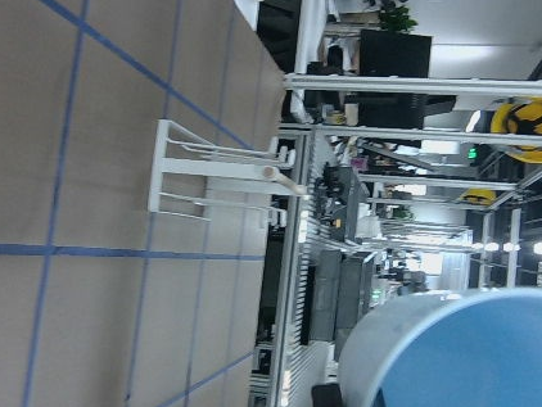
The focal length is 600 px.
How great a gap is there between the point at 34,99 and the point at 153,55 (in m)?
0.268

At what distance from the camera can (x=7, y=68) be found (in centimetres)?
53.7

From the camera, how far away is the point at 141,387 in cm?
86.8

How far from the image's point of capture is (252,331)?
148.2 cm

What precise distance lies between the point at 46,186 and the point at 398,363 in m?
0.496

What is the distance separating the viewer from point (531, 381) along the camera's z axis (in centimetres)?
18.6

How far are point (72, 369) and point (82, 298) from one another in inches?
3.12

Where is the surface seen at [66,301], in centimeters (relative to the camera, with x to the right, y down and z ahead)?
(-22.3, 10.6, 65.9)

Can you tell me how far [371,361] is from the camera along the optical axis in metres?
0.149

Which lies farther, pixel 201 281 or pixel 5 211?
pixel 201 281

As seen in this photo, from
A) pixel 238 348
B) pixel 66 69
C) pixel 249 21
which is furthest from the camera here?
pixel 238 348

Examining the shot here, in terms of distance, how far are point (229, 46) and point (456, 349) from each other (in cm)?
99.8

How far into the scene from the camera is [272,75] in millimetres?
1468

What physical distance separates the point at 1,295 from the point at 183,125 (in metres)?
0.450

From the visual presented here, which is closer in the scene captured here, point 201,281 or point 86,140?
point 86,140

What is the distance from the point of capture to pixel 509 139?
1.907 metres

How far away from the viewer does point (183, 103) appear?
93.4 centimetres

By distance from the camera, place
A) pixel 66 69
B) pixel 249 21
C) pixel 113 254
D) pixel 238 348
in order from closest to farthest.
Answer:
pixel 66 69 < pixel 113 254 < pixel 249 21 < pixel 238 348

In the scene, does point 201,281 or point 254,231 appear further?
point 254,231

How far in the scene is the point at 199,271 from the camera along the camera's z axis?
3.520ft

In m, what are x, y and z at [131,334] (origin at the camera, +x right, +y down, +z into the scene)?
(-0.190, 0.179, 0.823)

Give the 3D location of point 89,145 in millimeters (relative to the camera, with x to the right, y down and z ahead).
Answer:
(-203, -65, 679)

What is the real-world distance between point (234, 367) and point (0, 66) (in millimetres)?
955
